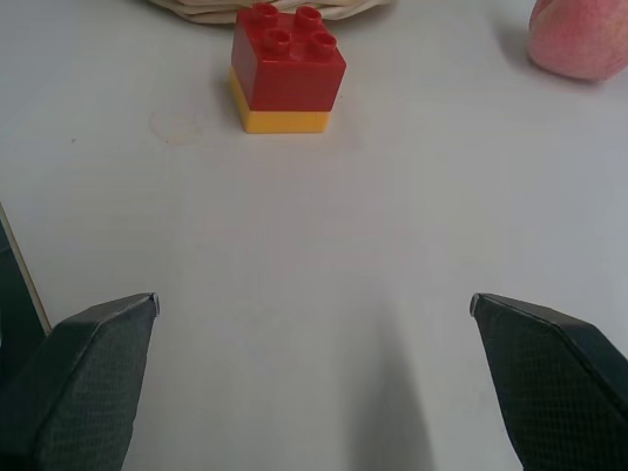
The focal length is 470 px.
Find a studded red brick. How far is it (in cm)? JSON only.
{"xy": [287, 69], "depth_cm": 16.4}
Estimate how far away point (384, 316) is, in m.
0.142
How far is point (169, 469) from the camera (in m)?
0.105
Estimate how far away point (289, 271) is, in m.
0.145
